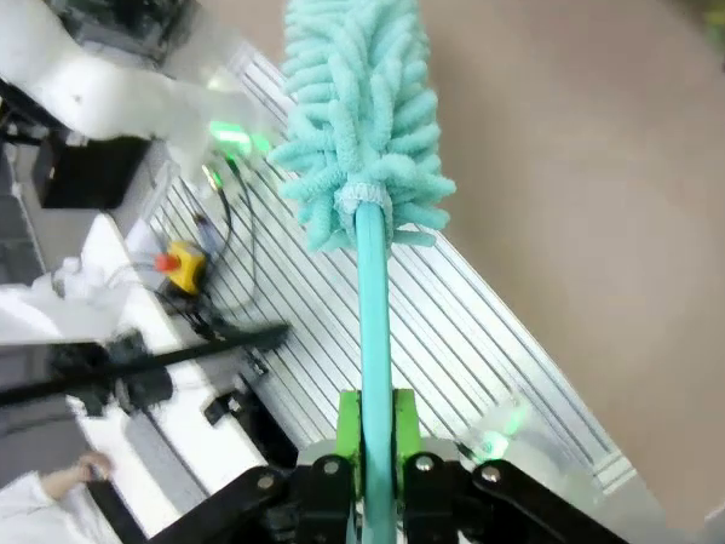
Where along the depth axis is the surface at [527, 335], counting from the camera?
roughly 602 mm
How far away does the surface at [108, 265] sit from the point where this was shot?
roughly 875 mm
Can you tell how far the surface at [705, 90] is from the camera?
roughly 350 mm
In this picture, how far from the camera is the surface at [487, 437]?
roughly 619 mm
depth from camera for the surface at [30, 160]
roughly 2832 mm
